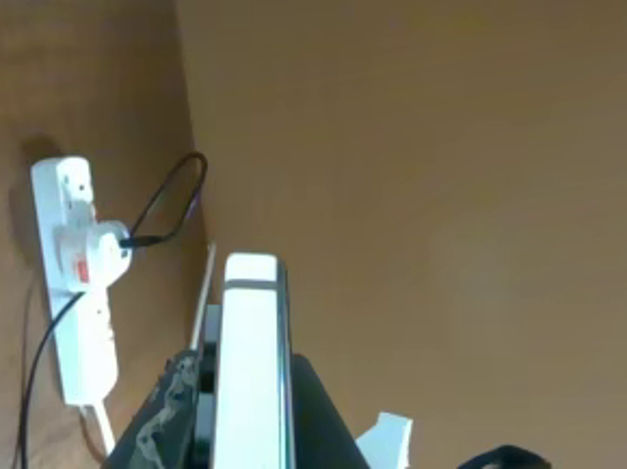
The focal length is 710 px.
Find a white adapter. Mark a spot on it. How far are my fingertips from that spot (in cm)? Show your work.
Where the fingertips would meet: pixel (245, 390), depth ≈ 9.5 cm
White adapter: pixel (81, 240), depth ≈ 55.0 cm
Forward = object depth - fingertip depth = 55.0 - 9.5 = 45.5 cm
Right of the fingertips ≈ -13.3 cm
Down from the fingertips ≈ 4.4 cm
Total distance = sqrt(forward^2 + right^2 + down^2) = sqrt(45.5^2 + (-13.3)^2 + 4.4^2) = 47.6 cm
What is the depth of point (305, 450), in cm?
6.7
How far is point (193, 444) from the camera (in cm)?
6.9
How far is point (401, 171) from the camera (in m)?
0.898
